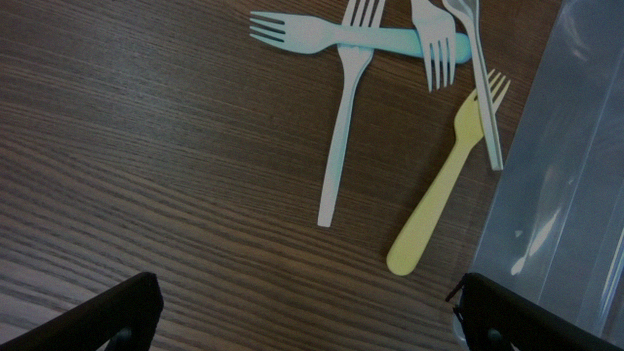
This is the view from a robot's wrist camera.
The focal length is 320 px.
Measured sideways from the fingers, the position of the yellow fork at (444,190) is 3.7 inches right.
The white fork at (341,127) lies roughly 5.6 inches from the fingertips.
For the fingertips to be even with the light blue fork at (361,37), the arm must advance 6.3 inches.
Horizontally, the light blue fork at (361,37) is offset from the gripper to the right.
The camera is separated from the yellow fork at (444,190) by 8.7 inches.
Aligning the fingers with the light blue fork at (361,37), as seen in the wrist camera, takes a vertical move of 2.5 inches up.
